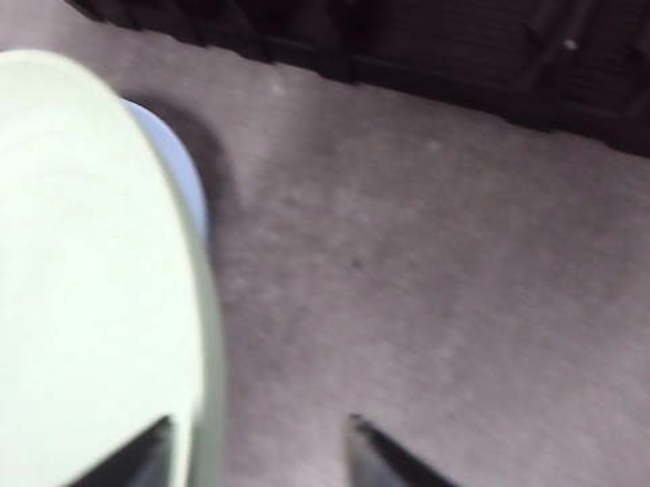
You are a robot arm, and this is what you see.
In the pointing direction, the distance still to close between the jaws and the black rack seen at (433, 46) is 25.0 cm.
In the tool frame, the plate seen at (30, 288) is offset from the fingertips by 8.7 cm to the left, 0.0 cm up and 9.6 cm forward.
In the photo, the black rack seen at (433, 46) is found to the right of the gripper.
In end-effector coordinates, the vertical delta from the gripper's pointing axis to the black rack seen at (433, 46) is 8.7 cm up.
